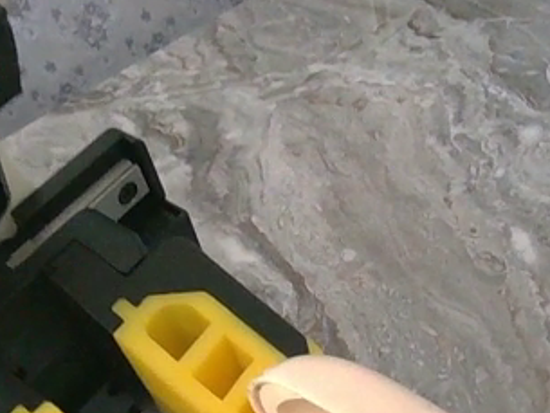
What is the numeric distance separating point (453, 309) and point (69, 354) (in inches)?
12.65

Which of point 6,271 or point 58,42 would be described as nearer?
point 6,271

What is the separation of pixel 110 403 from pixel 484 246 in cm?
35.2

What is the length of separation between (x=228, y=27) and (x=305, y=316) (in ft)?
1.270

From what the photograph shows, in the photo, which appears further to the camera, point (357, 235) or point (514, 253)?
point (357, 235)

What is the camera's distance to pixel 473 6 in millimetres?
673

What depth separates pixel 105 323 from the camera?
0.145 metres

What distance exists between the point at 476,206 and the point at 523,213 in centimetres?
3.2

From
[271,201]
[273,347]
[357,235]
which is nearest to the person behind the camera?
[273,347]

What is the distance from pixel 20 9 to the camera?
694 millimetres

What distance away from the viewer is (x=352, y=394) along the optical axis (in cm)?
10.9

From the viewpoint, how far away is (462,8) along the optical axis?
67.5cm

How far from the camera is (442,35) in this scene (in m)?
0.649

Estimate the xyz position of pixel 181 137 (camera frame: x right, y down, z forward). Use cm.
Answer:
(-8.2, -5.9, 62.3)

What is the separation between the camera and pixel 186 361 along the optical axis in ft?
0.456

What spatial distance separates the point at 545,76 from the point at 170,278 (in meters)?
0.501

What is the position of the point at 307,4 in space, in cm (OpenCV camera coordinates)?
(3.3, -20.5, 74.0)

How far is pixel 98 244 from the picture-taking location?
159mm

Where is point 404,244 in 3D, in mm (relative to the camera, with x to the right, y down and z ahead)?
(88, 27, 482)

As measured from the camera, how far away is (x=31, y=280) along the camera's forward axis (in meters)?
0.154

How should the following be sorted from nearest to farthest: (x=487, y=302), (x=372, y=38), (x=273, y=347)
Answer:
(x=273, y=347) < (x=487, y=302) < (x=372, y=38)

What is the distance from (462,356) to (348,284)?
92 millimetres

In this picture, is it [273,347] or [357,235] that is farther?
[357,235]
